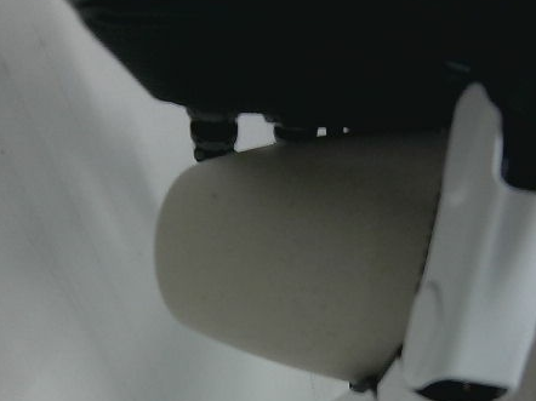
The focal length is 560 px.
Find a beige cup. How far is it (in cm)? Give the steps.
Location: (292, 267)
Endpoints: (268, 358), (311, 143)
Apparent span = sqrt((311 - 268)^2 + (358 - 143)^2) = 219 px
Actual span: about 5.1 cm
Distance from the camera = focal length * actual span / apparent span = 560 * 5.1 / 219 = 13.0 cm
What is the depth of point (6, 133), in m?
0.247
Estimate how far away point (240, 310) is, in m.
0.127
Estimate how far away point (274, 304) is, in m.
0.122
